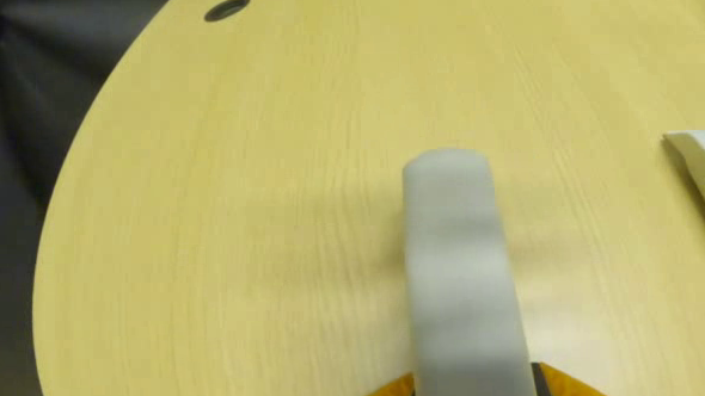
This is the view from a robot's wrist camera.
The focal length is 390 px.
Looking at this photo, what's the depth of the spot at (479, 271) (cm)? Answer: Its depth is about 12.6 cm.
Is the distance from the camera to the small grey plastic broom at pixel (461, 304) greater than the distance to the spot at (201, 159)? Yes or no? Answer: no
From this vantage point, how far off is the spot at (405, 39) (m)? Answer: Looks like 0.325 m.
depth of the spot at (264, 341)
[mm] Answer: Looks like 218 mm.
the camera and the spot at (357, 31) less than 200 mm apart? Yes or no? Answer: no
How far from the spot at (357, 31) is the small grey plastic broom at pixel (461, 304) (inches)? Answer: About 12.7 in, straight-line.
